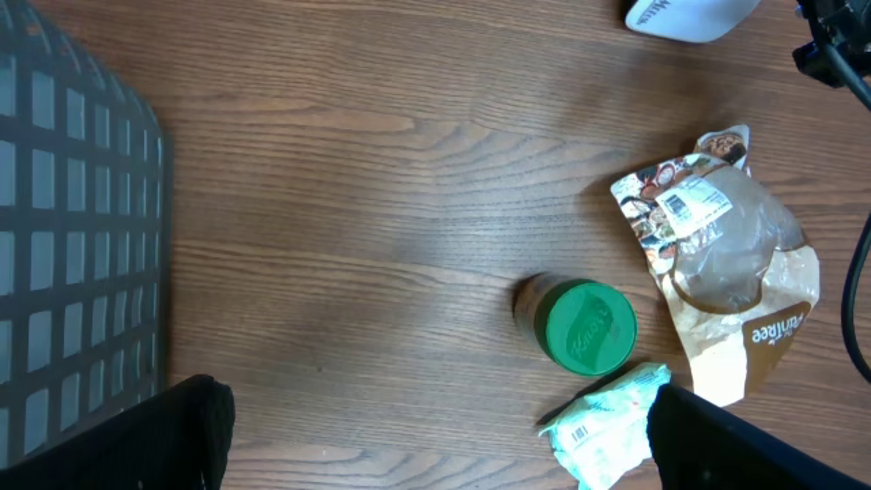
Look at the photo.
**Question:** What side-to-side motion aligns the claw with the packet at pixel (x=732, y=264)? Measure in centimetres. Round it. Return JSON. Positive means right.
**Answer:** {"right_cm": 24}

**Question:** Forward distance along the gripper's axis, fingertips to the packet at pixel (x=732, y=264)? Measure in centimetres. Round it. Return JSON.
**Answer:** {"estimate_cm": 24}

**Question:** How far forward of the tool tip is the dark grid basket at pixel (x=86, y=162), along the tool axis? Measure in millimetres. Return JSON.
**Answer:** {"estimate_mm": 147}

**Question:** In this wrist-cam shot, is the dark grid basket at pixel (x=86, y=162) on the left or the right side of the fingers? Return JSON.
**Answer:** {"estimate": "left"}

